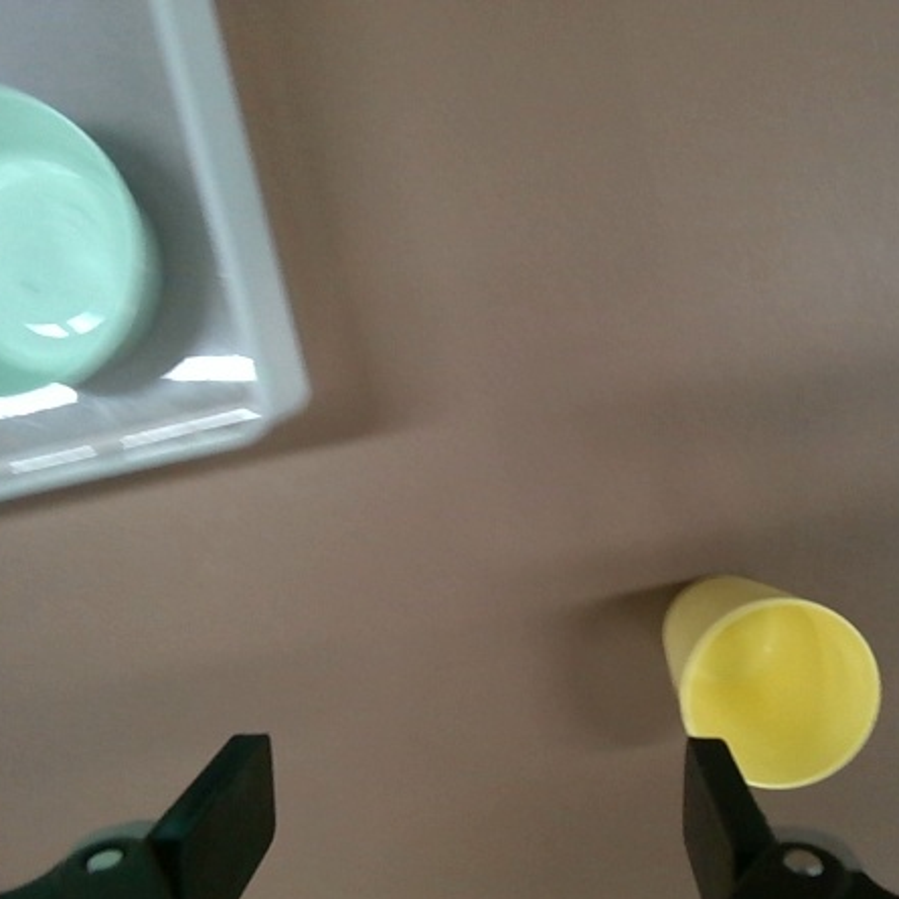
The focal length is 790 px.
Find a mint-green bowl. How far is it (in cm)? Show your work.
Pixel: (15, 254)
Opposite edges: (15, 92), (15, 393)
Size in pixels = 393 - 92 = 301 px
Actual size ≈ 12.0 cm
Distance = focal length * actual size / size in pixels = 790 * 12.0 / 301 = 31.5 cm
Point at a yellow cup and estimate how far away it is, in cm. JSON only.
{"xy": [774, 677], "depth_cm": 35.4}
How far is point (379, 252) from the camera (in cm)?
35.2
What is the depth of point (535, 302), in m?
0.357
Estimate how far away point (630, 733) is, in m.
0.385
